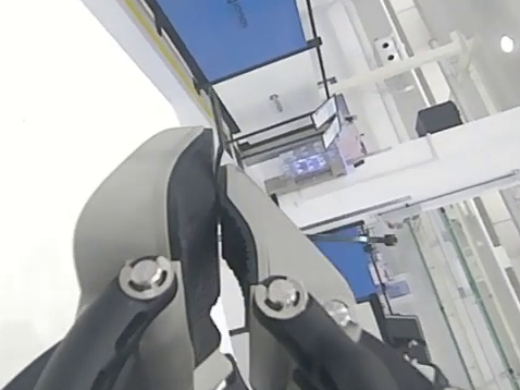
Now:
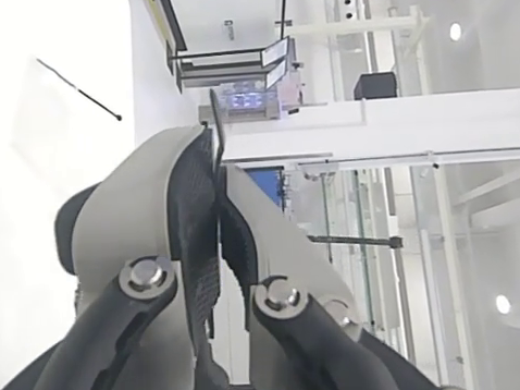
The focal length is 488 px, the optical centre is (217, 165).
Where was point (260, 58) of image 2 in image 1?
[312, 121]
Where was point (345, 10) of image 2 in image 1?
[385, 54]
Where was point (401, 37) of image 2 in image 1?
[450, 64]
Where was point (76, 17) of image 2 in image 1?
[136, 141]
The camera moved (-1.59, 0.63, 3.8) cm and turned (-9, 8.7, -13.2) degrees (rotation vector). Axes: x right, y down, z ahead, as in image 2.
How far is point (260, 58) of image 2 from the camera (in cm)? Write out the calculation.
Match in image 1: (312, 121)
Lens distortion: small
Corrected for the turn = (312, 121) rotated by (9, -8.7, 13.2) degrees = (255, 59)
Shift in x = 255 - 260 = -5 px, too small to triangulate
Depth by eye: about 384.4 cm
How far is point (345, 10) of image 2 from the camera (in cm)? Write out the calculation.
Match in image 1: (385, 54)
Lens distortion: small
Corrected for the turn = (385, 54) rotated by (9, -8.7, 13.2) degrees = (341, 11)
Shift in x = 341 - 345 = -4 px, too small to triangulate
Depth by eye: about 545.7 cm
